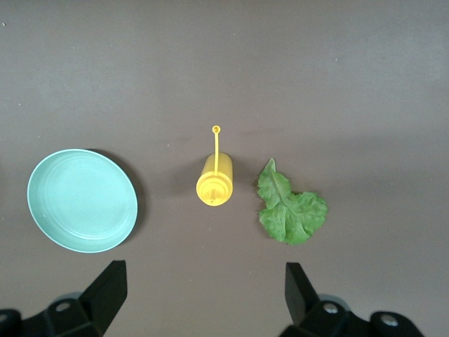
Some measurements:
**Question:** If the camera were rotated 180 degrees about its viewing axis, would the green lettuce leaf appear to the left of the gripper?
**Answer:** Yes

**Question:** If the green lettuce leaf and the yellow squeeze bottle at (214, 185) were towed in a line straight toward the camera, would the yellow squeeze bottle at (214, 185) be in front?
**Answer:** Yes

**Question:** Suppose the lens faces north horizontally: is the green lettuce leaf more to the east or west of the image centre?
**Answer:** East

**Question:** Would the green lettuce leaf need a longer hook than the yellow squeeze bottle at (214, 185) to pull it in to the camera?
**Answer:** Yes

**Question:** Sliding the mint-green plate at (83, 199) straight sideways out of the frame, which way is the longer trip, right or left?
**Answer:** Right

